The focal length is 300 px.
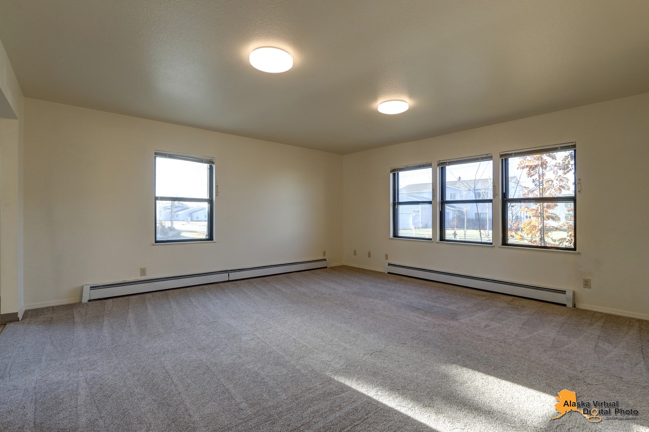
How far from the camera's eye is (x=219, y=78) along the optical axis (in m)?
3.05

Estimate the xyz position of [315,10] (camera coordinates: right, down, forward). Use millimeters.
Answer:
(-63, -1412, 2061)

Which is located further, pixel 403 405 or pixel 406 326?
pixel 406 326

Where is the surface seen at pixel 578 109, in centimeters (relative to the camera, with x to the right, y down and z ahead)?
(325, -136, 384)

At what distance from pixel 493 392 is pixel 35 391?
9.84ft

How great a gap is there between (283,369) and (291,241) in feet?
12.8

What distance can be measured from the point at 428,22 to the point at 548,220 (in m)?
3.41

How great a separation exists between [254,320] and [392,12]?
309 cm

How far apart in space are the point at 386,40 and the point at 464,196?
339 cm

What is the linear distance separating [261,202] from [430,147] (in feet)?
10.7

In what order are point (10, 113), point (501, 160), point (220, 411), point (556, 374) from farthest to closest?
1. point (501, 160)
2. point (10, 113)
3. point (556, 374)
4. point (220, 411)

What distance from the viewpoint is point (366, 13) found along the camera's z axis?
2102 mm

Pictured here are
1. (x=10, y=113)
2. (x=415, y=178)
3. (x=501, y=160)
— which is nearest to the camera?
(x=10, y=113)

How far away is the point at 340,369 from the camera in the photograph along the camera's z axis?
2.26 m

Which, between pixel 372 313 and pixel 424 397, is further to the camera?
pixel 372 313

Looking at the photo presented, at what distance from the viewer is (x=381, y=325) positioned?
3.17m

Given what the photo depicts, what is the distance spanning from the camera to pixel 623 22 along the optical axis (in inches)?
85.4

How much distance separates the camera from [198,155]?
4.90 meters

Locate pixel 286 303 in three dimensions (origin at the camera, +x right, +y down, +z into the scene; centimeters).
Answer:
(-50, 115, 395)

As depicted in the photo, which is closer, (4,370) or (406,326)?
(4,370)

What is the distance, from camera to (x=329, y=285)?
4930mm

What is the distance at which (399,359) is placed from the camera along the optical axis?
2428 mm

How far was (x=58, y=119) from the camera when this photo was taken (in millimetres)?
3811
